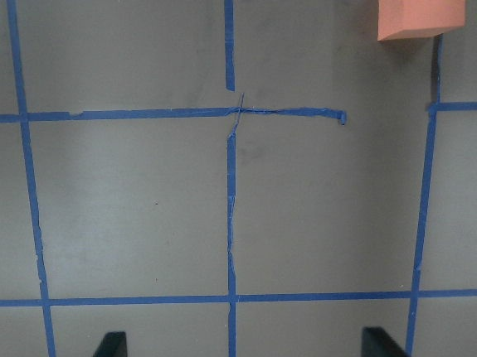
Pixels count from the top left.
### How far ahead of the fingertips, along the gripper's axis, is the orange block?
9.4 inches

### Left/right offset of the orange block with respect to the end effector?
Right by 6.8 inches

